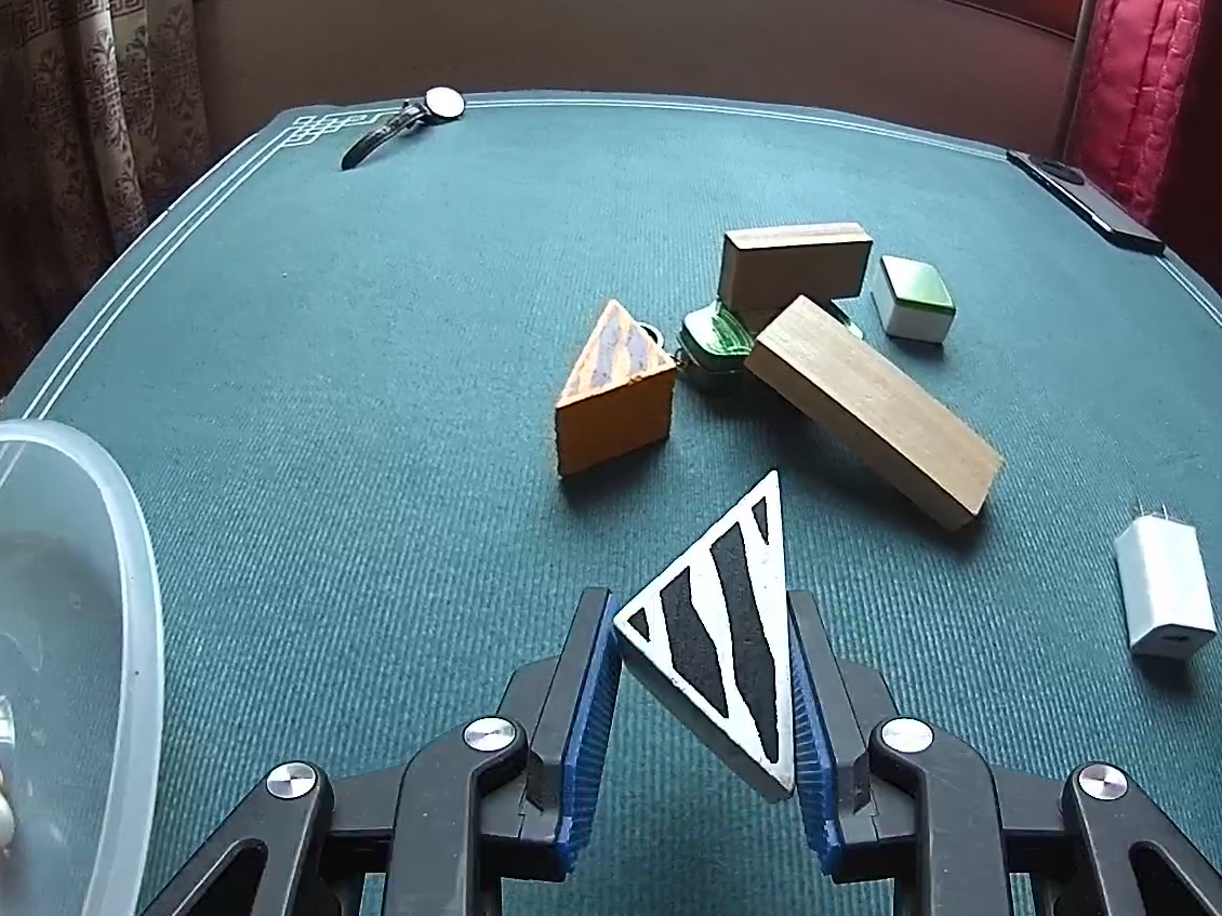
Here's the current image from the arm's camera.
line length the long wooden block at pixel (832, 376) to the shorter wooden block at pixel (615, 400) (centimetres): 6.9
physical length of the long wooden block at pixel (832, 376) (centimetres): 9.0
